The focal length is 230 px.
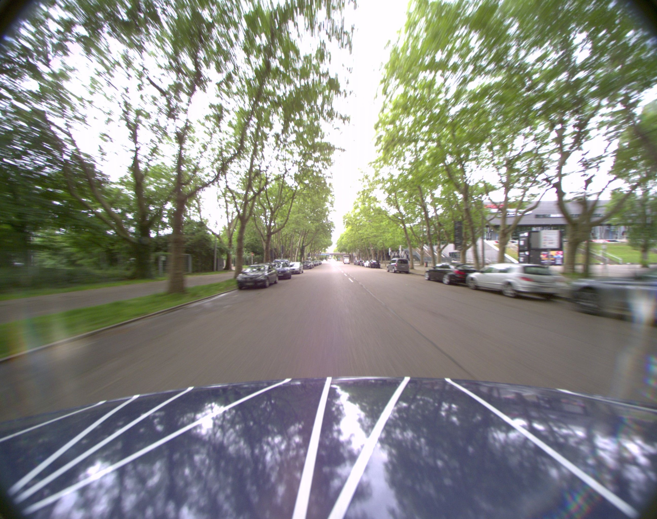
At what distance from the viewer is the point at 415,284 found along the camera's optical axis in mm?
14048

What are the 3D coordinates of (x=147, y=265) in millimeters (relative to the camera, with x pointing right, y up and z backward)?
(-13835, -290, -17523)

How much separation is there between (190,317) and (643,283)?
1218 cm

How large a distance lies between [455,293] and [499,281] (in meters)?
1.81

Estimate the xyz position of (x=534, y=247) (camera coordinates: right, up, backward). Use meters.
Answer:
(37.40, 2.66, -42.12)

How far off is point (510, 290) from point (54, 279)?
23833mm

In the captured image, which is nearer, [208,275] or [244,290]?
[244,290]

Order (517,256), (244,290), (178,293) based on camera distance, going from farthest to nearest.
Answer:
(517,256) → (244,290) → (178,293)

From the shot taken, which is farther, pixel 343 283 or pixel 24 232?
pixel 24 232

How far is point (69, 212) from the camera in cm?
1489

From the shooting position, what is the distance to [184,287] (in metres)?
10.7

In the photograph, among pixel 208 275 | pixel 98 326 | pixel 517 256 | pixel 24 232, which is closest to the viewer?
pixel 98 326

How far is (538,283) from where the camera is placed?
8.79 meters

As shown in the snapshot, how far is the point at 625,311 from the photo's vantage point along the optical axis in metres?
5.80

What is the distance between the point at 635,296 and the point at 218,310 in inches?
457

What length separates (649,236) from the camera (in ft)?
99.8

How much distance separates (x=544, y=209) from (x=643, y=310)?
233ft

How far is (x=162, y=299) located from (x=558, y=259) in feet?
191

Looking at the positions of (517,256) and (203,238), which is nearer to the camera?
(203,238)

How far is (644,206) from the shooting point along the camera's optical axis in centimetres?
2917

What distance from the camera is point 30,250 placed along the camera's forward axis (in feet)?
45.9

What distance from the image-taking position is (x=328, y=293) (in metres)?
10.9

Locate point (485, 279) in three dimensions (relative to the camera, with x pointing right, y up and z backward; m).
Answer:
(7.49, -0.83, -11.13)
